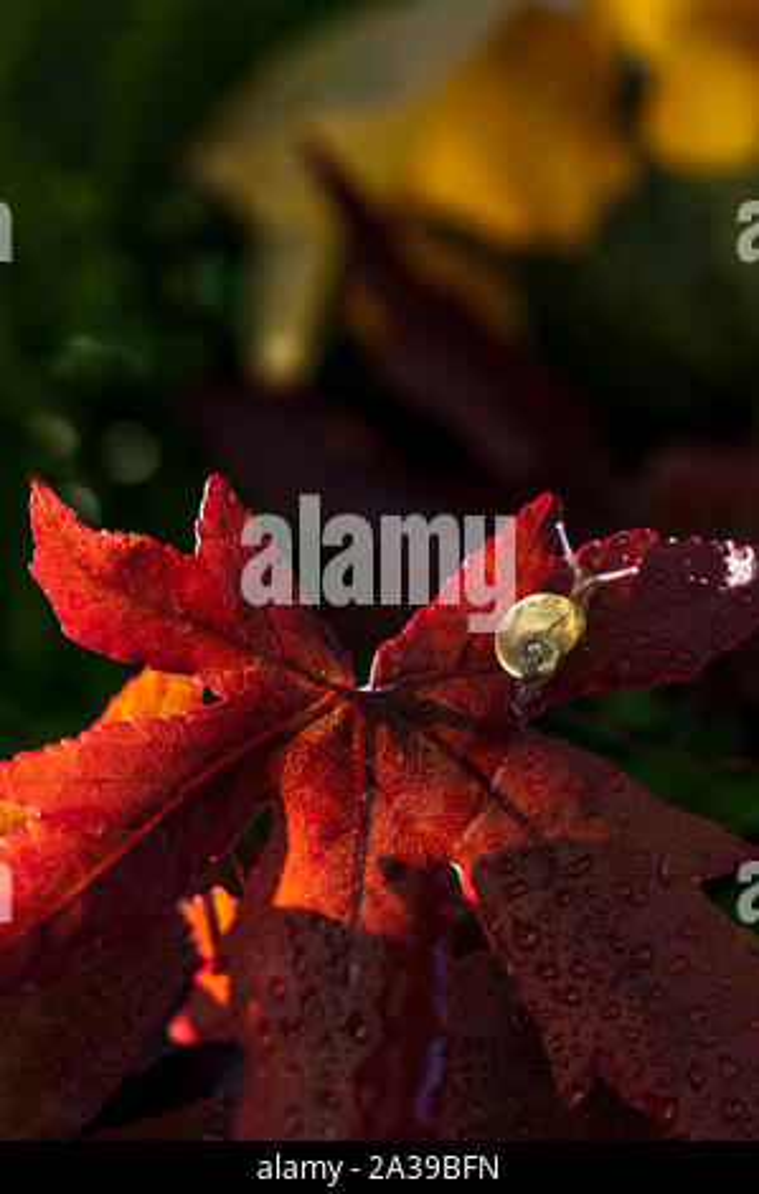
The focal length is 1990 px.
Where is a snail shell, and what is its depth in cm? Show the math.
Location: (539, 636)
Edge pixels: (506, 669), (574, 600)
Size in the image = √((574 - 506)² + (669 - 600)²) = 97 px
Physical size ≈ 1.2 cm
Depth = focal length · physical size / size in the image = 1990 · 1.2 / 97 = 24.6 cm
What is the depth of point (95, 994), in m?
0.247
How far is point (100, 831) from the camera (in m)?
0.232
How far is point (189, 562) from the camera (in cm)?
24.4
